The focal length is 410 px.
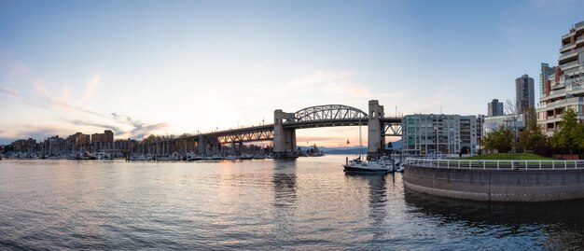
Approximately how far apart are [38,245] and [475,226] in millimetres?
27790

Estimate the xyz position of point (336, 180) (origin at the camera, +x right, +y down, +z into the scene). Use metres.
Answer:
(7.48, 9.30, 68.50)

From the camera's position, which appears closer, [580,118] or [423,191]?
[423,191]

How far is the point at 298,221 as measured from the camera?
97.8 feet

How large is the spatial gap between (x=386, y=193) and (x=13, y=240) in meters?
36.2

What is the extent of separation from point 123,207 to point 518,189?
3627 cm

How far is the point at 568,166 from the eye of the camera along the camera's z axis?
39656 millimetres

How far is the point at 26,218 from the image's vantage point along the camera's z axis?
105 ft

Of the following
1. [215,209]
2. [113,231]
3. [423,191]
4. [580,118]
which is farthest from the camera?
[580,118]

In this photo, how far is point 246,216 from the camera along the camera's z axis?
105ft

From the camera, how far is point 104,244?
77.9 feet

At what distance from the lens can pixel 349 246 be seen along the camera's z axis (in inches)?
893

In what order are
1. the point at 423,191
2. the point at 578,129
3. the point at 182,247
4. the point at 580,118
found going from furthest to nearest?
the point at 580,118, the point at 578,129, the point at 423,191, the point at 182,247

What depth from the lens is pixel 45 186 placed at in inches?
2286

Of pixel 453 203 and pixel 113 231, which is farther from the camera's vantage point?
pixel 453 203

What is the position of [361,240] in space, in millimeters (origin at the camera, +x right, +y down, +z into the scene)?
(4148, 6848, 24203)

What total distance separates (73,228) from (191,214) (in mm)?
8825

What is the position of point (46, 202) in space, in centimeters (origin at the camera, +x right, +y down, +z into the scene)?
(-2459, 774, 4056)

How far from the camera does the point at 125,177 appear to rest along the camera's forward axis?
247 feet

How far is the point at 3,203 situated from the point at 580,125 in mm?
72791

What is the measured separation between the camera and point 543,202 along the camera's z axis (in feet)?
119

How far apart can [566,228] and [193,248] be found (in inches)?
948

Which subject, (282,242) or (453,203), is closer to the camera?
(282,242)
